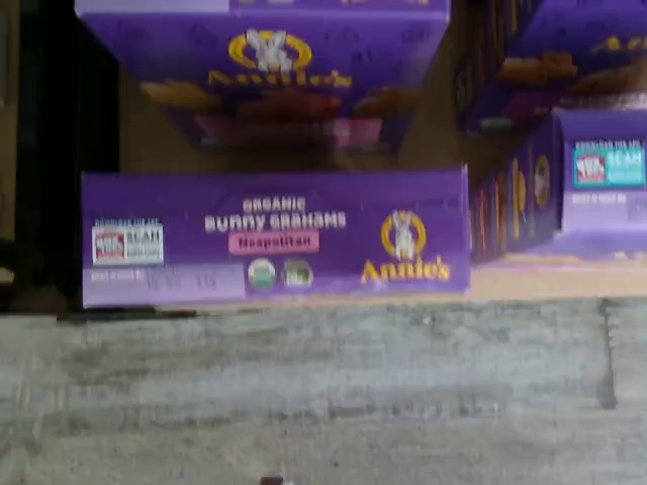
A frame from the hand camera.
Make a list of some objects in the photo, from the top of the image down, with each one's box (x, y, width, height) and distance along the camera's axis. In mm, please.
1. purple cracker box: [76, 0, 374, 150]; 271 mm
2. purple cracker box: [455, 0, 192, 133]; 301 mm
3. purple cracker box: [470, 109, 177, 159]; 214 mm
4. purple cracker box: [83, 169, 387, 138]; 214 mm

